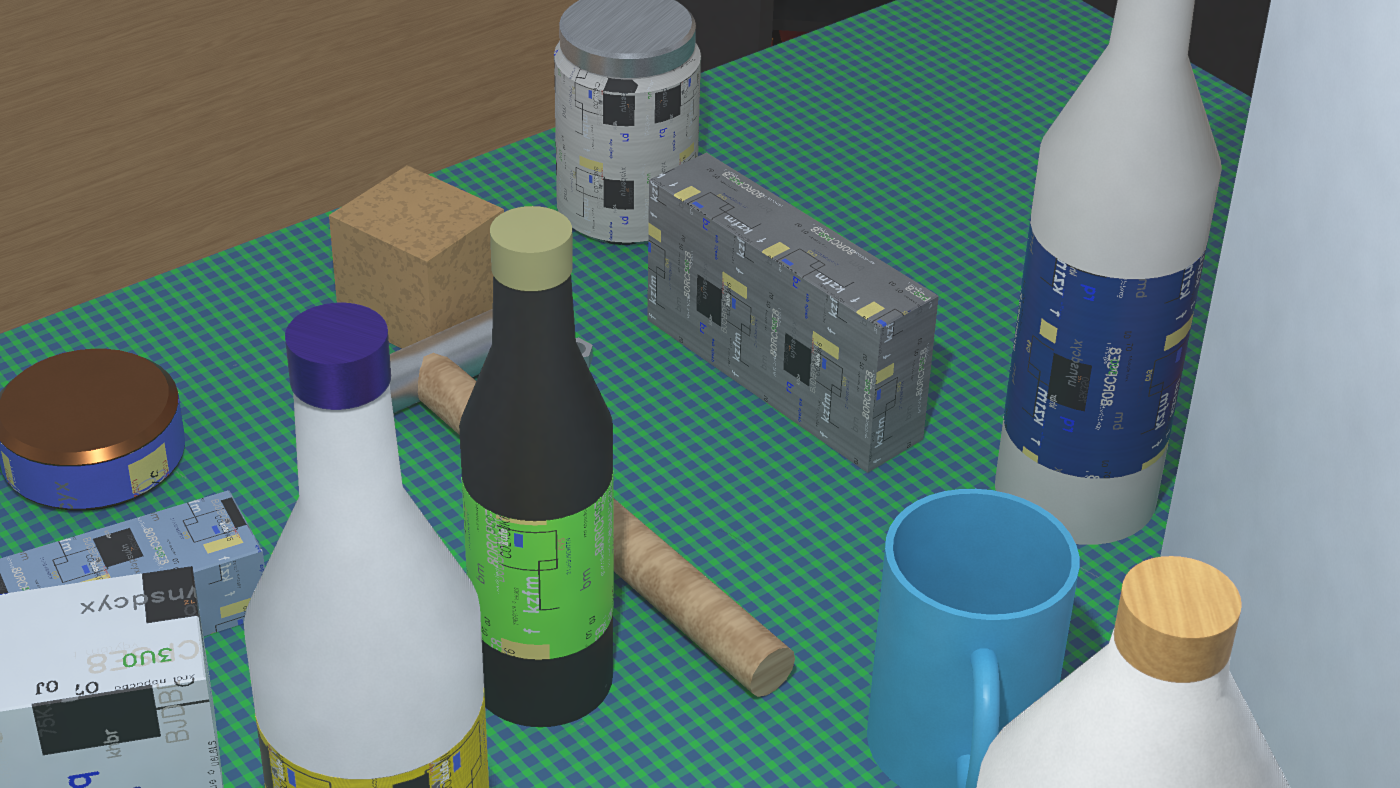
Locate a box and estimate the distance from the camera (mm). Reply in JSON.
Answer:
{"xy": [790, 310], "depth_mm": 1095}

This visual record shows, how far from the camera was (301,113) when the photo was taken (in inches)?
120.92

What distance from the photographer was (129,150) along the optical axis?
2.99m

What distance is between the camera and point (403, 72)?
3159 mm

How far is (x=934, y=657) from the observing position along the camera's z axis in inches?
35.27

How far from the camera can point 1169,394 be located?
3.375ft

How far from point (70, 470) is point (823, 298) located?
0.35 metres

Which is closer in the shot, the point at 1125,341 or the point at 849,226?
the point at 1125,341

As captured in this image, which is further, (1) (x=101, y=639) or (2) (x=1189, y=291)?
(2) (x=1189, y=291)

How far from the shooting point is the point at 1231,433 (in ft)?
2.74

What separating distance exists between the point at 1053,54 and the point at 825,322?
40.9cm

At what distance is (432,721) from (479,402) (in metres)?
0.18

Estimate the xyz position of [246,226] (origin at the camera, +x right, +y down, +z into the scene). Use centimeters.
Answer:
(-55.8, -20.6, 286.4)

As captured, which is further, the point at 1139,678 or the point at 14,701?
the point at 14,701

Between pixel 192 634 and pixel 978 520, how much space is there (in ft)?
1.03

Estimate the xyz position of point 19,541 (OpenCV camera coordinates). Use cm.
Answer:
(-30.8, 6.7, 105.2)

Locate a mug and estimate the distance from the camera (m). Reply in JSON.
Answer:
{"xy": [959, 653], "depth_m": 0.890}

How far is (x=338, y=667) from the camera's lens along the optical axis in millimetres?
722

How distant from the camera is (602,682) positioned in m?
0.97
